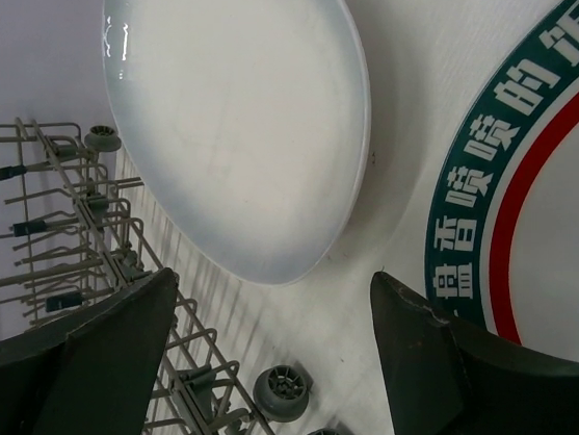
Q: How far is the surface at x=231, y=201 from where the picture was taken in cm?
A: Around 28.6cm
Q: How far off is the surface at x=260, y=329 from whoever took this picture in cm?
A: Around 30.1cm
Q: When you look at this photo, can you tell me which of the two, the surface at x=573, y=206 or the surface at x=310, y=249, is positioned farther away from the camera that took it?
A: The surface at x=310, y=249
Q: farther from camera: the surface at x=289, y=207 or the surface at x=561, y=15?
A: The surface at x=289, y=207
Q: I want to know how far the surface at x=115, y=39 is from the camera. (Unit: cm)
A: Around 35.9cm
